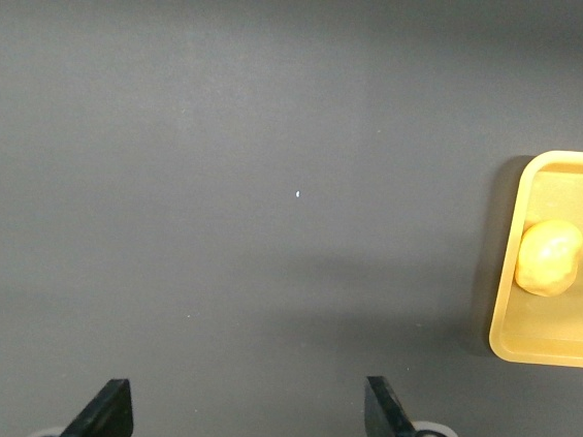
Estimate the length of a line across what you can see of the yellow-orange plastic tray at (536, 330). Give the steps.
Physical size ≈ 26.4 cm
Edge pixels: (545, 153), (545, 364)
Size in pixels = 364 - 153 = 211 px
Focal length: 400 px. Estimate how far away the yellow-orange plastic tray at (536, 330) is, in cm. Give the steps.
Depth = focal length · physical size / size in pixels = 400 · 26.4 / 211 = 50.0 cm
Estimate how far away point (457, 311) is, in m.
0.53
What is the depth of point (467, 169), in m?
0.49
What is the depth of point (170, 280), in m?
0.54
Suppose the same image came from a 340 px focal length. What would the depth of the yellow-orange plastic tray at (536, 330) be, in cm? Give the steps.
Depth = focal length · physical size / size in pixels = 340 · 26.4 / 211 = 42.5 cm
